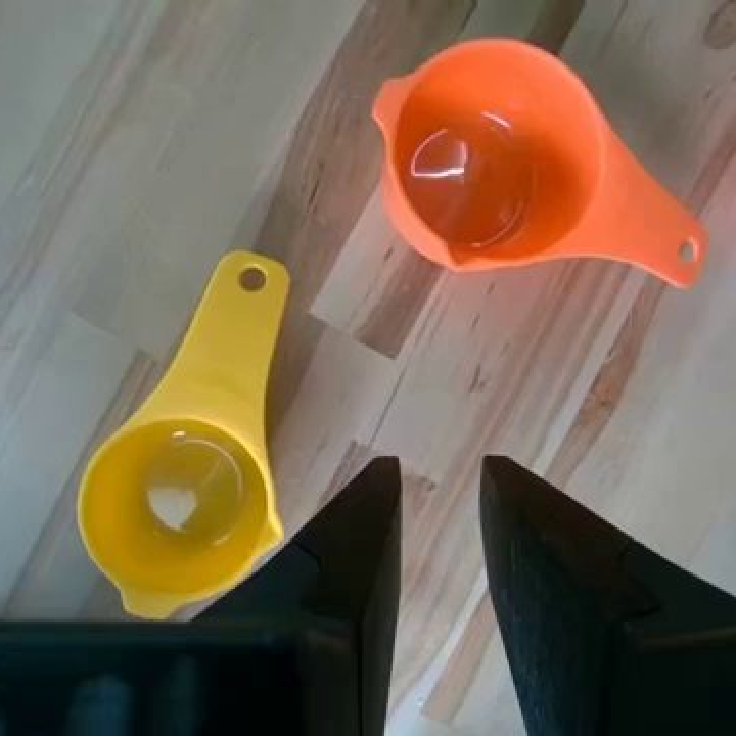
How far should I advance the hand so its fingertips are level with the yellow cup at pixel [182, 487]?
The gripper's remaining advance to be level with the yellow cup at pixel [182, 487] is 15.3 cm.

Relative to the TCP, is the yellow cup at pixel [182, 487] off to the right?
Nope

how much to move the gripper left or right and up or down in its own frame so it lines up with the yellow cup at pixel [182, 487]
The alignment correction needed for the yellow cup at pixel [182, 487] in the gripper's own frame is 9.8 cm left and 8.7 cm down.

